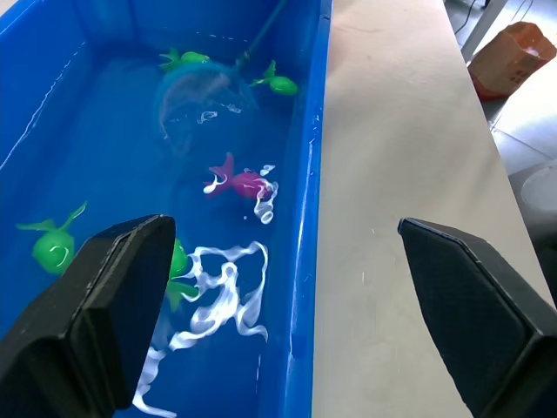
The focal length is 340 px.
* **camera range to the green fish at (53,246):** 14.7 cm.
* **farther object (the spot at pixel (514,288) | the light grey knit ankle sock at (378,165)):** Not in the image.
